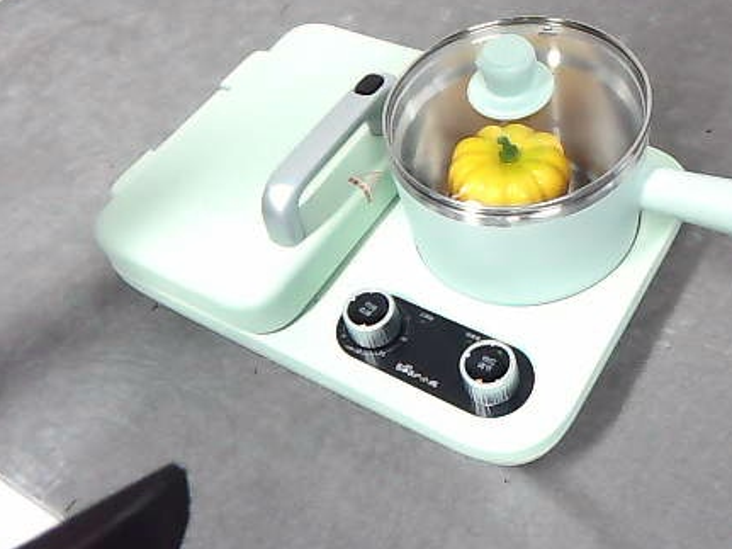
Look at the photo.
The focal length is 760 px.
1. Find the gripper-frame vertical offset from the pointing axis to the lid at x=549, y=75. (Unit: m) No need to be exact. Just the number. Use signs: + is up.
0.04
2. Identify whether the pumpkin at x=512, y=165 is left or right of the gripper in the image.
right
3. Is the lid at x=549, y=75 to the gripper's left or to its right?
right
